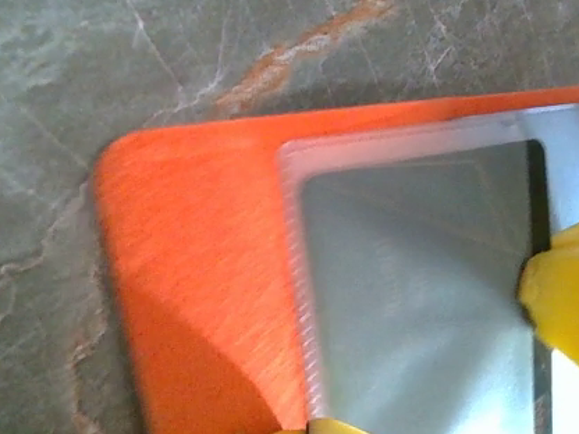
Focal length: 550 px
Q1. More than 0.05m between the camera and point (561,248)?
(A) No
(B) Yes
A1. (B) Yes

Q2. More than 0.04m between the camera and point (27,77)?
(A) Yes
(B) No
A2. (A) Yes

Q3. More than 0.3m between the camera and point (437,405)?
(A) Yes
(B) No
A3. (B) No

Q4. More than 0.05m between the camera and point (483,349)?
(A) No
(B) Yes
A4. (B) Yes

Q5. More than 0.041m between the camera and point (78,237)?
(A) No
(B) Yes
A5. (B) Yes

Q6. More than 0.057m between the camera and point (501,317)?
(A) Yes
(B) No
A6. (A) Yes

